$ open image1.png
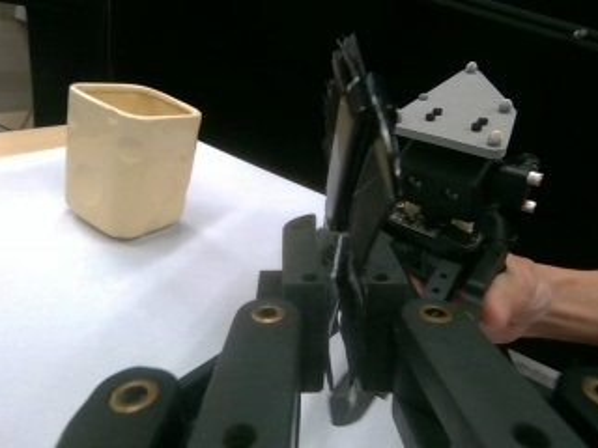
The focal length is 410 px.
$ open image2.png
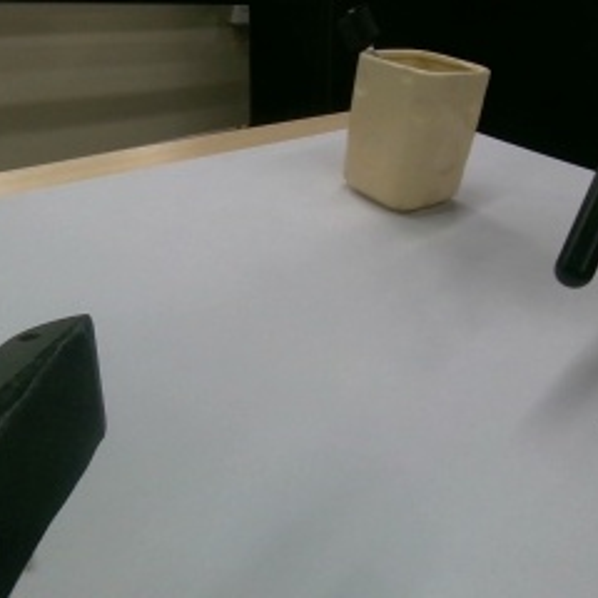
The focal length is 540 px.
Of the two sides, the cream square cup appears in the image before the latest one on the left.
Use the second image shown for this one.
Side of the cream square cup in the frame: right.
